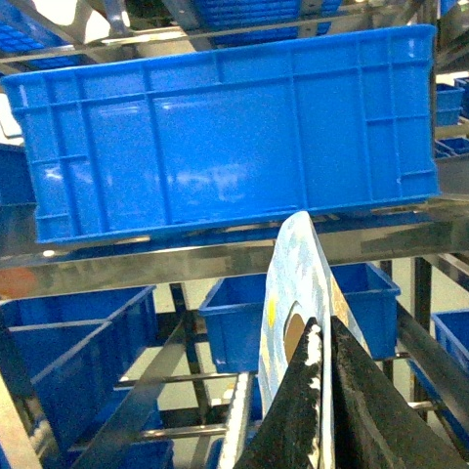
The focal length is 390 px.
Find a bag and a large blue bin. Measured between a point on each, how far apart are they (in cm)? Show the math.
Bag: pixel (291, 283), depth ≈ 14.3 cm
Large blue bin: pixel (230, 127), depth ≈ 36.9 cm
Gap across the image ≈ 13.4 cm
Depth gap = 36.9 − 14.3 = 22.6 cm
Straight-line distance = √(gap across the image² + depth gap²) = √(13.4² + 22.6²) = 26.3 cm
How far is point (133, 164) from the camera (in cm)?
37.1
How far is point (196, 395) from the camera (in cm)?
134.5
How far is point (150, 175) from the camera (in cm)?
37.4
